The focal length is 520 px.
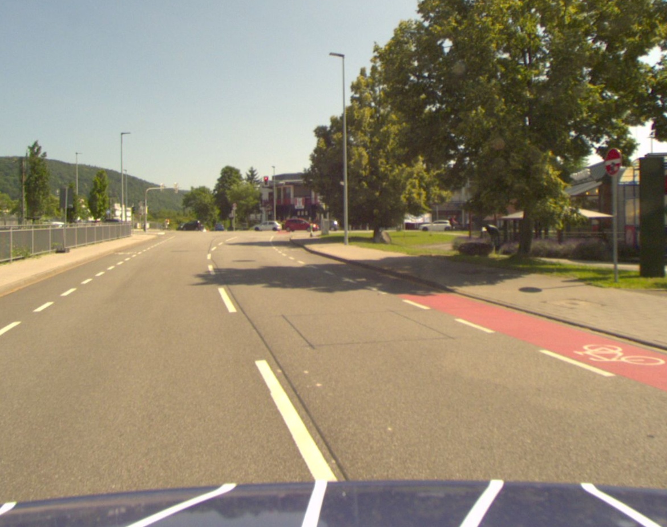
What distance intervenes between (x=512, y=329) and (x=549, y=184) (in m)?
5.26

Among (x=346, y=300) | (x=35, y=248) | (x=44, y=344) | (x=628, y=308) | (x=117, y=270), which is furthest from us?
(x=35, y=248)

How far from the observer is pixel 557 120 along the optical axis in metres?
13.4

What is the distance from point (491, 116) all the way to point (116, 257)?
17238mm

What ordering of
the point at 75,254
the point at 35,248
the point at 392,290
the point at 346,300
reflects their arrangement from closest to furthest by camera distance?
the point at 346,300, the point at 392,290, the point at 35,248, the point at 75,254

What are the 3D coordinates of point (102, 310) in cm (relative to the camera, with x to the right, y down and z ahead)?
(-433, 86, 972)

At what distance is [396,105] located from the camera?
51.1ft

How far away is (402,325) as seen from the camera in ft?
27.4

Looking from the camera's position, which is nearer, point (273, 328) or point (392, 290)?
point (273, 328)

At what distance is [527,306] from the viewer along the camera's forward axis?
9.91 meters

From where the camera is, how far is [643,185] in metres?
11.9

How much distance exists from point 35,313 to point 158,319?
2.82m

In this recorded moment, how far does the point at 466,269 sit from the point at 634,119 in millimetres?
7811

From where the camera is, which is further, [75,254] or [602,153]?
[75,254]

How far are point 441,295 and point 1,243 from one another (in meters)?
14.8

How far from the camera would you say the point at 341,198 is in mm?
34047

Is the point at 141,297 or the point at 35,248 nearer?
the point at 141,297

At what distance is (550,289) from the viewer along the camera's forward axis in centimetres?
1138

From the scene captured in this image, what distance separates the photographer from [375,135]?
108 ft

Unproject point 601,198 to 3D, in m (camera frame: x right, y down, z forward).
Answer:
(16.17, -3.97, 31.59)

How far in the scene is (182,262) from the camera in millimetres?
19781

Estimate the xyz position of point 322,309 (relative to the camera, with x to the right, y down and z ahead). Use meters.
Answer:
(-0.20, 0.81, 9.58)

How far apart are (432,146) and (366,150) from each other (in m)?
17.1
